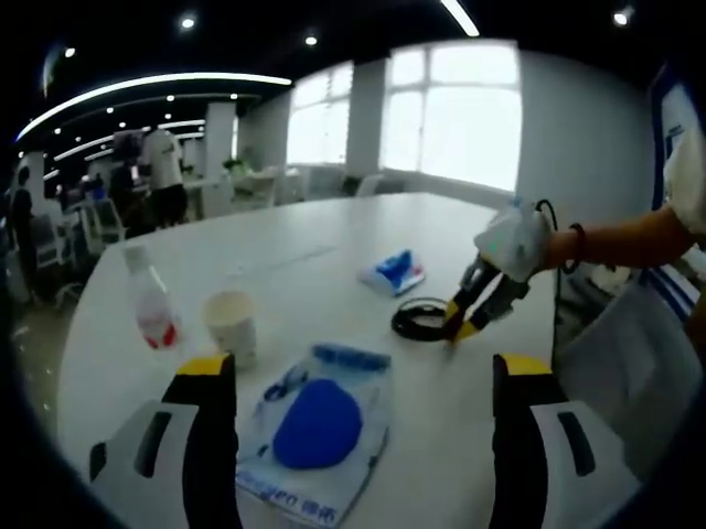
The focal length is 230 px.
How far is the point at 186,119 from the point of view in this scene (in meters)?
3.663

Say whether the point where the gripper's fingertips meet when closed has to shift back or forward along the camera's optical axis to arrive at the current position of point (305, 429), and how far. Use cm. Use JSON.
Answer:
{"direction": "forward", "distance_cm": 4.9}

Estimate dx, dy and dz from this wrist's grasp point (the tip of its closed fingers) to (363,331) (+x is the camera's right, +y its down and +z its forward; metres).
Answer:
(0.004, 0.057, 0.211)

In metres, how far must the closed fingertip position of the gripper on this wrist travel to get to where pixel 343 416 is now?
0.127

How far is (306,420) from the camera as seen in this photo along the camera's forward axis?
18.3cm

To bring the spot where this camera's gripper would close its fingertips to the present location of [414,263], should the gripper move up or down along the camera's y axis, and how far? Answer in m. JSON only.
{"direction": "up", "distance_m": 0.037}

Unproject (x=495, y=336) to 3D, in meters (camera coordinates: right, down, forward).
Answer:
(0.218, 0.129, 0.324)

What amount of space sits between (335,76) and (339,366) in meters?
4.044

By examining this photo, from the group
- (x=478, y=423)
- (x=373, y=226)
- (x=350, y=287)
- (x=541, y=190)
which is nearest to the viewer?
(x=478, y=423)

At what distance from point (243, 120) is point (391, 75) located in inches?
182.43

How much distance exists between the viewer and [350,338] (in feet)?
1.042

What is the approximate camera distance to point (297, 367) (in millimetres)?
243

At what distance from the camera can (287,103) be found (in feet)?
12.340

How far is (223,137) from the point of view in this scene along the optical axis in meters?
4.058

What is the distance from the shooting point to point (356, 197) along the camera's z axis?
147.1 cm

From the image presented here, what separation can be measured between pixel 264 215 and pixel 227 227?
20.3 cm

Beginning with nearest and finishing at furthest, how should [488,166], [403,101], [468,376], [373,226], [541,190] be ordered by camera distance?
[468,376]
[373,226]
[541,190]
[488,166]
[403,101]

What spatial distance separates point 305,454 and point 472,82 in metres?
2.859

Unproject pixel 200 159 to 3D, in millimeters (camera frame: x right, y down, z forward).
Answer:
(-3666, -2238, 4006)

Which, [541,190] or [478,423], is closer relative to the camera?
[478,423]

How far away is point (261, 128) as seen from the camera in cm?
454.2

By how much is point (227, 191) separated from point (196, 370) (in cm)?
318.4

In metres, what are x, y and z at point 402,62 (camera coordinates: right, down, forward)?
(0.501, -2.489, 2.167)

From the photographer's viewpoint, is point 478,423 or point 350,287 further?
point 350,287

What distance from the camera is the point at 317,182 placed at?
244.7 centimetres

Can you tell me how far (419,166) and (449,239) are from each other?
201.8cm

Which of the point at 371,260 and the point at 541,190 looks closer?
the point at 371,260
